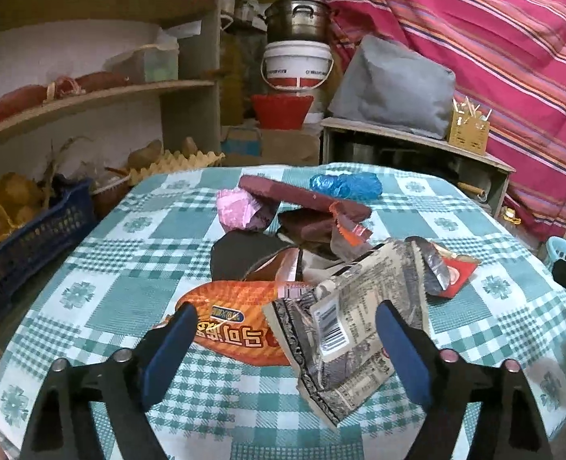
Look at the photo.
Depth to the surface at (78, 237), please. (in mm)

That's 389 mm.

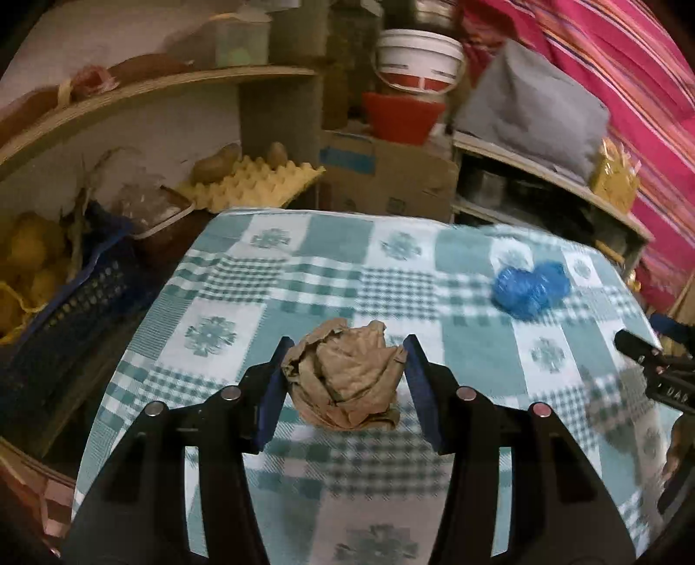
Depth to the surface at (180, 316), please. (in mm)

That's 221 mm.

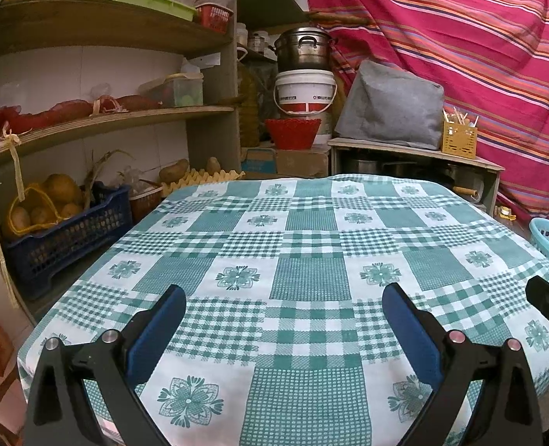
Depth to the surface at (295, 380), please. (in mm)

That's 143 mm.

